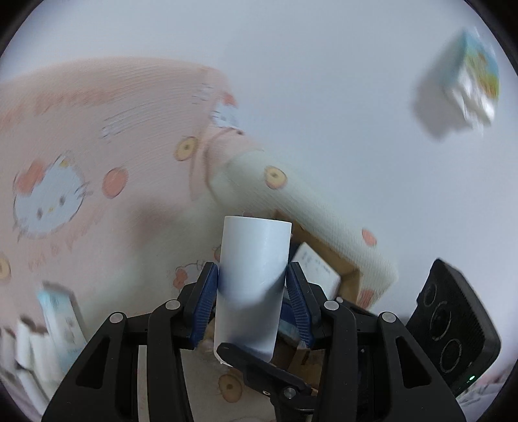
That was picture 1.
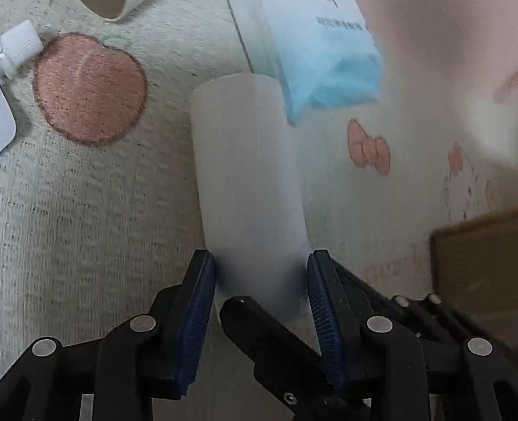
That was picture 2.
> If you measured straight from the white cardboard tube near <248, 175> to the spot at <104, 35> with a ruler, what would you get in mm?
roughly 97 mm
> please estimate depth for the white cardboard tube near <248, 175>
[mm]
roughly 120 mm
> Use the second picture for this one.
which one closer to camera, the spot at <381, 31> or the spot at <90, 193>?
the spot at <90, 193>
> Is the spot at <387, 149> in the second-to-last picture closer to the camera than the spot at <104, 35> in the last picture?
no
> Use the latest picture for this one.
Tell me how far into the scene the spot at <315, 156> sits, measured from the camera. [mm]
roughly 204 mm
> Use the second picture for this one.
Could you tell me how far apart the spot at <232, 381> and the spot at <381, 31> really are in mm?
roughly 342 mm
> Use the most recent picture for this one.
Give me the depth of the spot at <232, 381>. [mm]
roughly 143 mm
